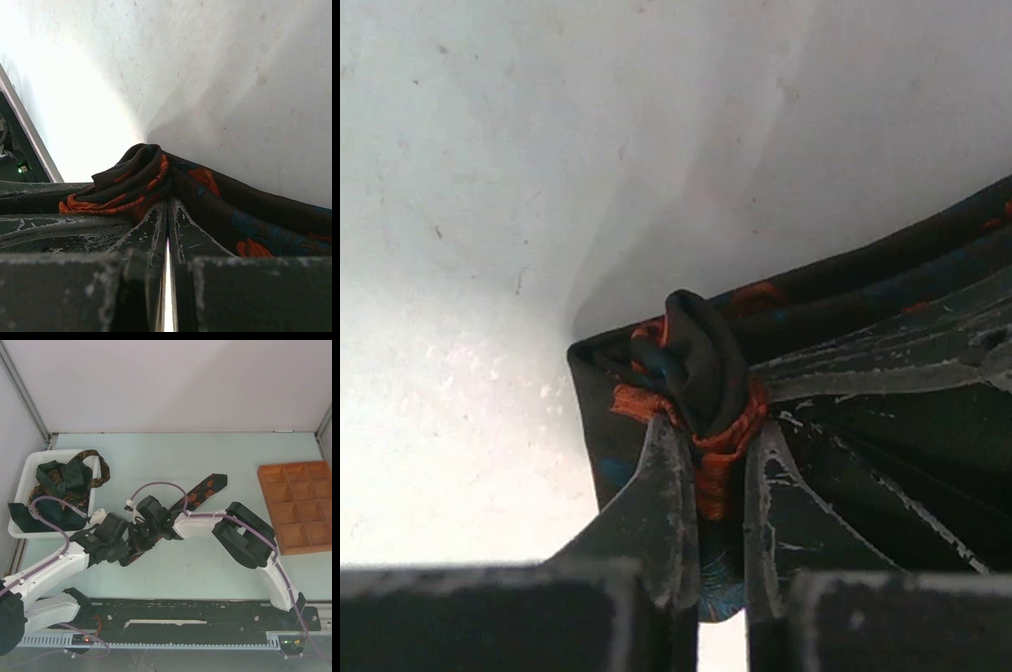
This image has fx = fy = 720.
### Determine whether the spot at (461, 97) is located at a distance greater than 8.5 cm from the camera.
yep

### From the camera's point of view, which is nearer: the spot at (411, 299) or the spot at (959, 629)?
the spot at (959, 629)

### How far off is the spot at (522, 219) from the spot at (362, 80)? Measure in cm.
~3.9 cm

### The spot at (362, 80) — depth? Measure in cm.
~14.4 cm

